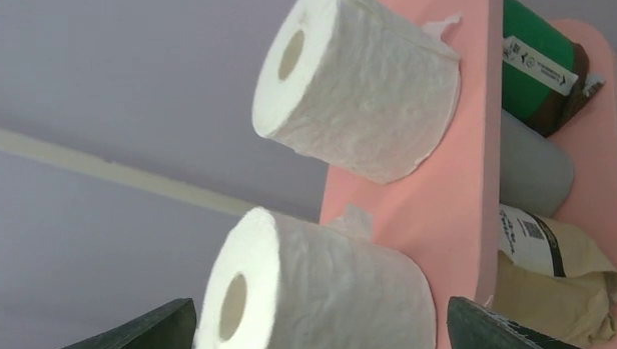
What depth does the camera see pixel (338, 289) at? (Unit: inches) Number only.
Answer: 8.3
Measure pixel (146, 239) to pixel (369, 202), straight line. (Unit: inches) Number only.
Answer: 17.7
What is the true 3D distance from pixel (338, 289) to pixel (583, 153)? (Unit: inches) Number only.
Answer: 11.3
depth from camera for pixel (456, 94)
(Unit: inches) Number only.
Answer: 11.1
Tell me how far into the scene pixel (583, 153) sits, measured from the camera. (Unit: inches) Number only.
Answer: 14.6
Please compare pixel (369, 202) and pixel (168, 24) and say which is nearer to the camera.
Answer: pixel (369, 202)
